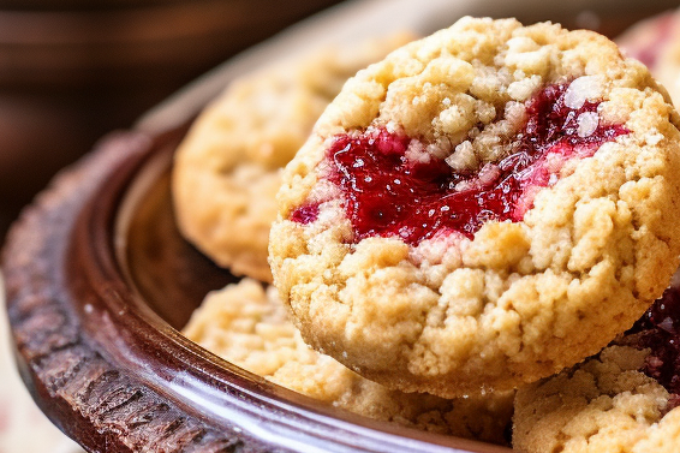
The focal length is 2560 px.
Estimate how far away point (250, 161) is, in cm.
40.5
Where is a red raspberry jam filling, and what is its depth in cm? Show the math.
Position in the image: (446, 191)
Opposite edges: (291, 216), (624, 130)
Apparent size = sqrt((624 - 291)^2 + (216 - 130)^2) = 344 px
Actual size: about 4.7 cm
Depth = focal length * actual size / apparent size = 2560 * 4.7 / 344 = 35.0 cm
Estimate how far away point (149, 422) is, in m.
0.34
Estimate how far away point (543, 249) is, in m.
0.34
